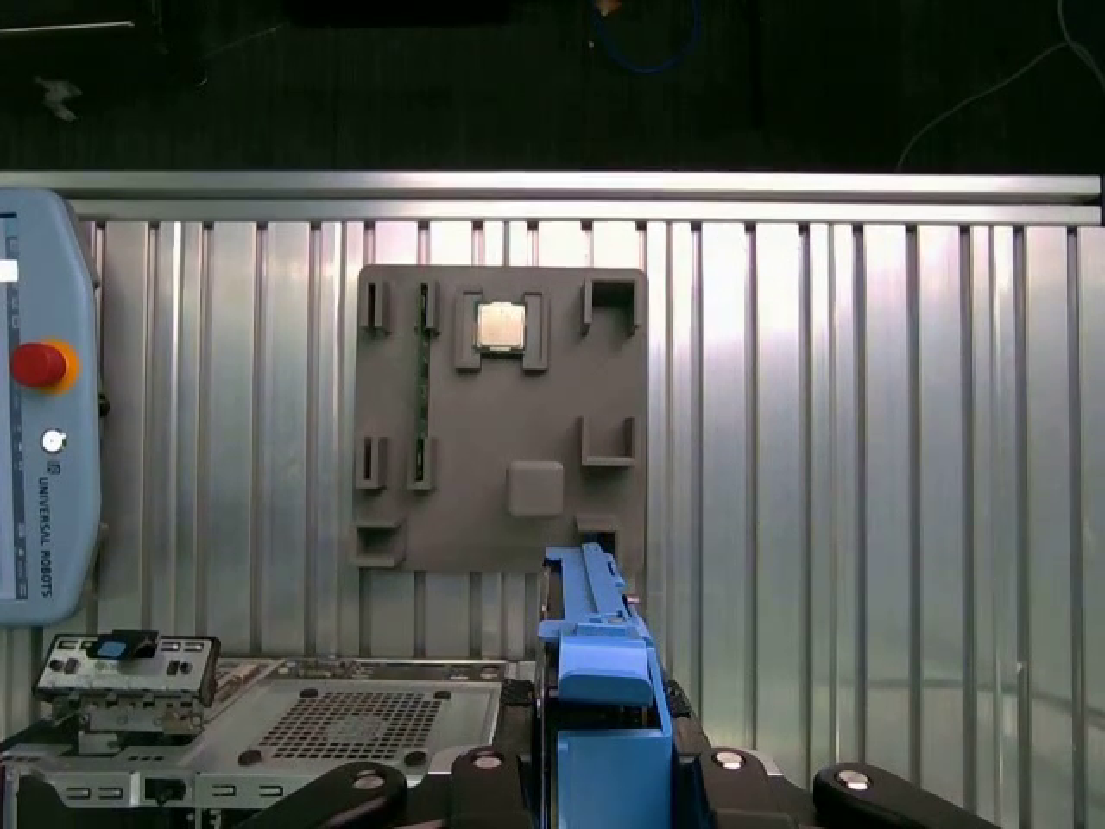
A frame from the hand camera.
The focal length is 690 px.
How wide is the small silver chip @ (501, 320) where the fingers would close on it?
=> 32mm.
